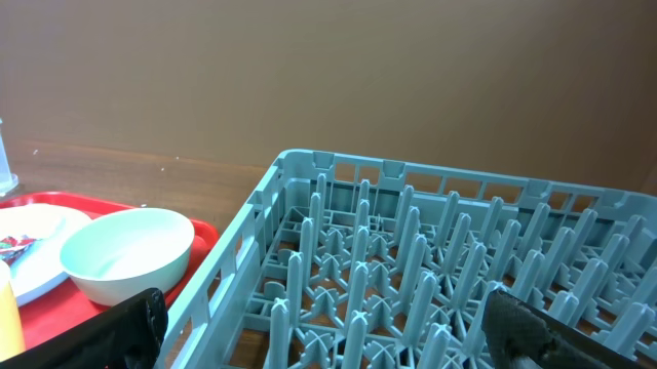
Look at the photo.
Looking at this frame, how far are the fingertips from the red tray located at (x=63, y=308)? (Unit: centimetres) Around 33.4 cm.
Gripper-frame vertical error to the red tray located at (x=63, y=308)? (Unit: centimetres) Down 16.2 cm.
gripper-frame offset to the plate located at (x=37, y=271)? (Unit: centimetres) Left 29.5 cm / down 15.0 cm / forward 19.5 cm.
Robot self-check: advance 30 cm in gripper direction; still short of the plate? No.
